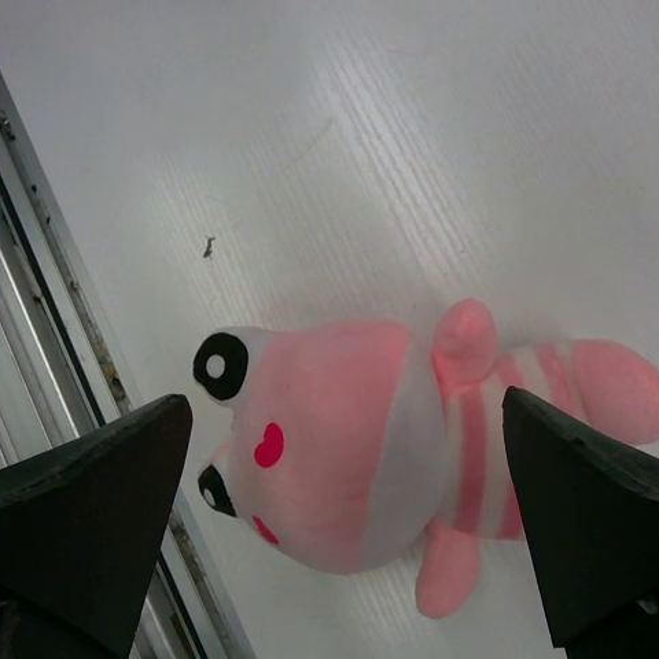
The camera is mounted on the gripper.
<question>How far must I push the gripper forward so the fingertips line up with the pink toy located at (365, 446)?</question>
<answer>10 mm.</answer>
